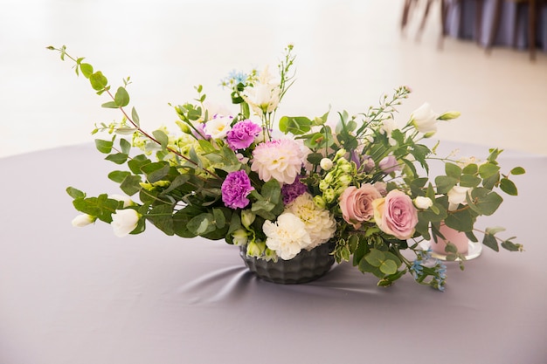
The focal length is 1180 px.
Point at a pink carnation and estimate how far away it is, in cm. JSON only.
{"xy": [243, 134], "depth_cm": 177.8}
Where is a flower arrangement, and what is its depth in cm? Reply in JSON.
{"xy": [296, 178], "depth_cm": 182.0}
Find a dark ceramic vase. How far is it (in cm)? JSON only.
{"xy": [293, 266], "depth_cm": 184.7}
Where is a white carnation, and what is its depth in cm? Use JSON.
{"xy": [314, 219], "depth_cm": 177.2}
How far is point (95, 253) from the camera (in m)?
1.961
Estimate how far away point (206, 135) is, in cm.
181.7
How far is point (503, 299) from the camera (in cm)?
182.0
